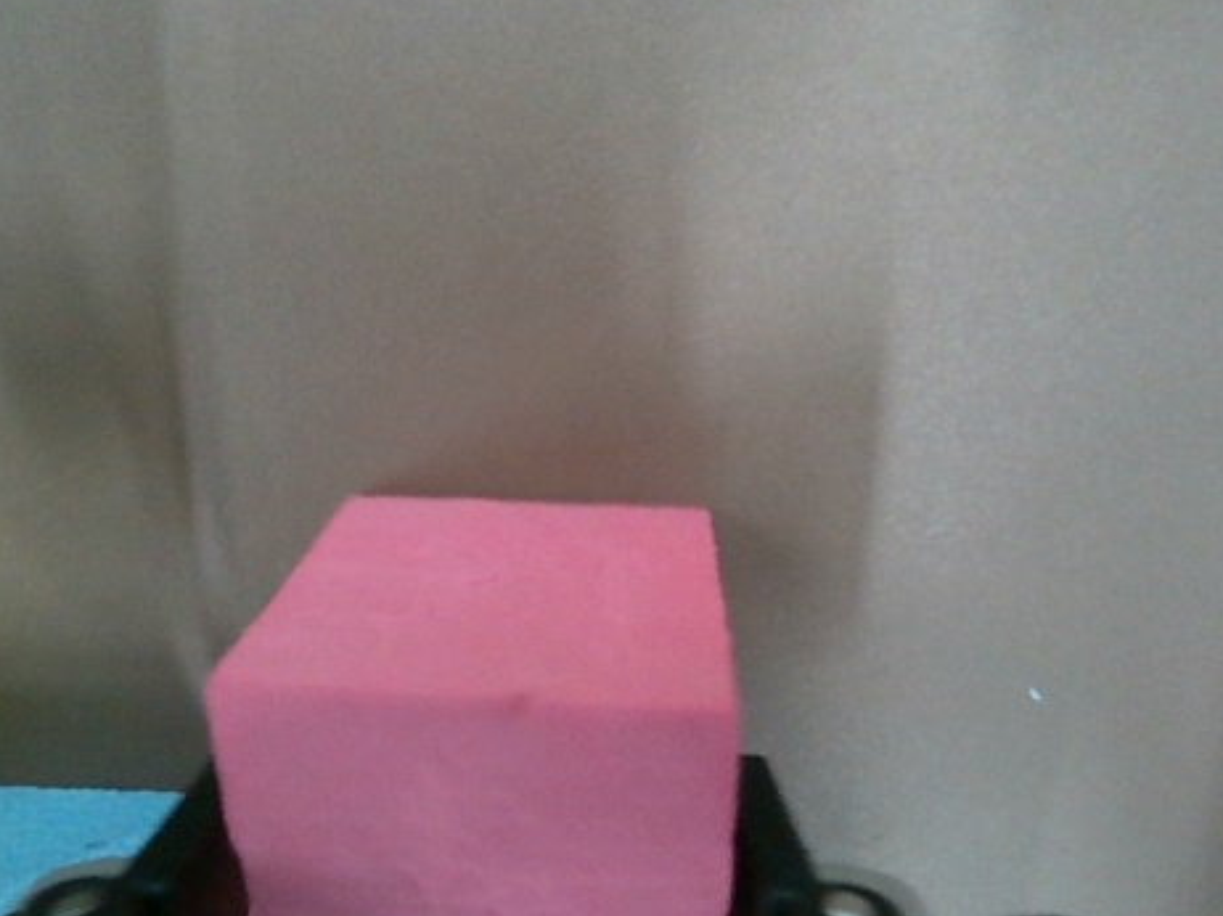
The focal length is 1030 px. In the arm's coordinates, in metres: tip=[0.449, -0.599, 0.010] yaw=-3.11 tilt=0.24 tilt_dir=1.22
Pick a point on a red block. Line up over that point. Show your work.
Red block: at (467, 782)
Where the gripper would land: (489, 833)
Error right in the picture ≈ 0.005 m (measured parallel to the ground, though from here the point appears left of the landing spot)
Error up in the picture ≈ 0.039 m
Picture right, in the arm's axes = (cos(yaw), sin(yaw)) = (cos(-3.11), sin(-3.11)) = (-1.000, -0.032)
Picture up, in the arm's axes = (-sin(yaw), cos(yaw)) = (0.032, -1.000)
Move = error right × picture right + error up × picture up = 0.005 × (-1.000, -0.032) + 0.039 × (0.032, -1.000) = (-0.004, -0.039) m
Target = tip + move = (0.449, -0.599) + (-0.004, -0.039) = (0.445, -0.638) m
Distance to move = √((-0.004)² + (-0.039)²) = 0.039 m
Lined up to begin with (within 0.02 m)? 0.039 ≥ 0.02, so no
